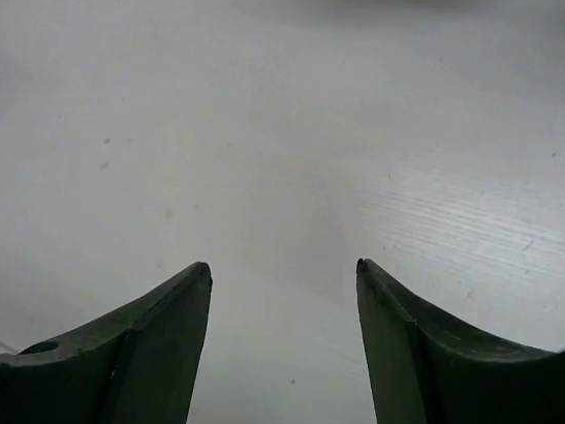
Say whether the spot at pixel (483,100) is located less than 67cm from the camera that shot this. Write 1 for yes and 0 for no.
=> 1
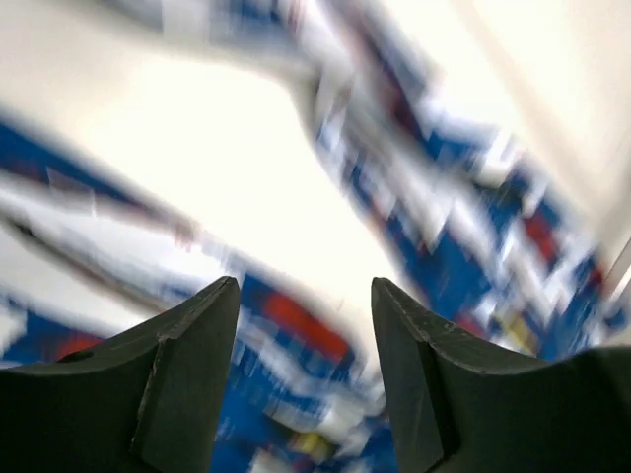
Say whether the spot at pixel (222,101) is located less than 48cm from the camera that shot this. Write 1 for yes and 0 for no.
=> 1
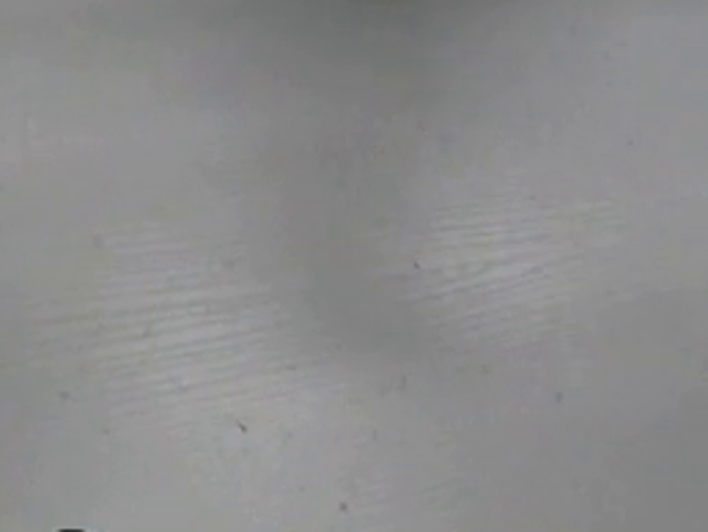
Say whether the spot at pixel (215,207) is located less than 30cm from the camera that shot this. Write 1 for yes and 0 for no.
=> 0
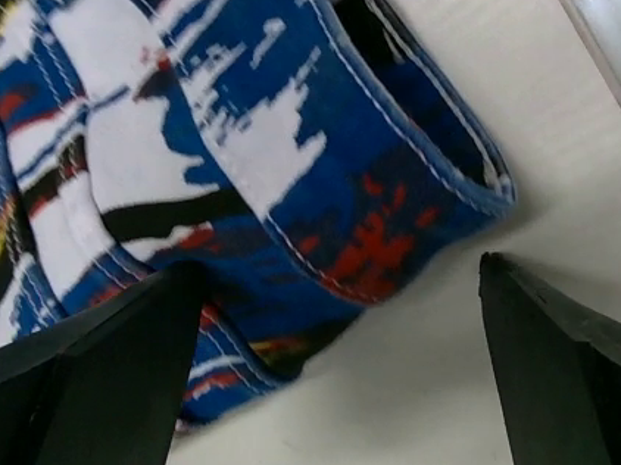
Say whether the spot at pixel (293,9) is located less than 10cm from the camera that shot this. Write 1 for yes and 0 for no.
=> 0
